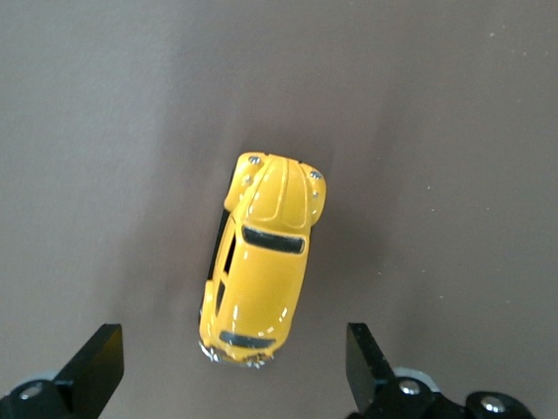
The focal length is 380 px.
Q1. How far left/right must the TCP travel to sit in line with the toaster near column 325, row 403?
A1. Can't see any toaster.

Q2. Is the yellow beetle car near column 261, row 261 at a distance of less than 0.017 m from the tips of the gripper fingers?
A2. No.

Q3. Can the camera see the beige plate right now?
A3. No.

